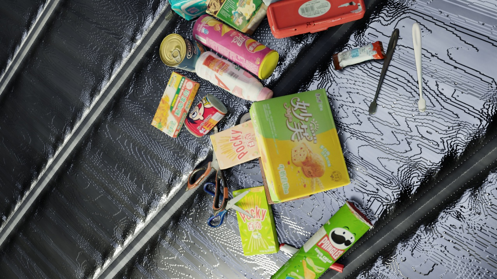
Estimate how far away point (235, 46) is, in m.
0.802
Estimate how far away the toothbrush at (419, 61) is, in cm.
70.5
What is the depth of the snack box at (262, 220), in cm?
83.9
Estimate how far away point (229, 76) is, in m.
0.807
